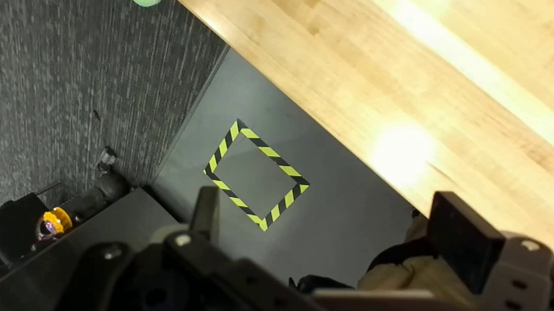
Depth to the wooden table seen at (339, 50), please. 53 centimeters
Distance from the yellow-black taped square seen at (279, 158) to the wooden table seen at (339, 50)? 141 centimeters
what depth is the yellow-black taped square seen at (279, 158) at 192 centimeters
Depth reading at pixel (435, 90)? 49 centimeters
